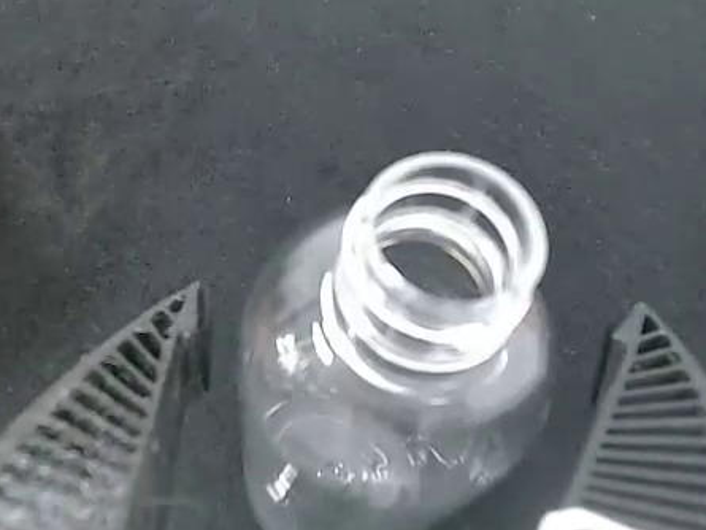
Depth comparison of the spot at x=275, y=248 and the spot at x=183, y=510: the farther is the spot at x=275, y=248.
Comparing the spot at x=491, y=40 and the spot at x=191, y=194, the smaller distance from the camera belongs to the spot at x=191, y=194.
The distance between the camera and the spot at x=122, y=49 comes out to 21 centimetres.
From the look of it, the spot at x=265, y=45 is 22 centimetres from the camera.
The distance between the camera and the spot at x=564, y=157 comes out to 21 centimetres.
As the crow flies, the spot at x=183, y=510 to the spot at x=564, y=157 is 14 centimetres.
